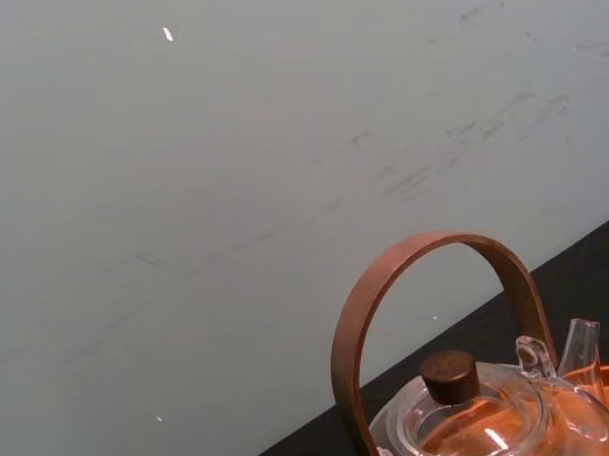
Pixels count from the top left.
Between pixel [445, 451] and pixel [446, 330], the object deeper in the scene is pixel [446, 330].
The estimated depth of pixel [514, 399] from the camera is 205mm.
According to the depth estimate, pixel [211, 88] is 381mm from the camera.
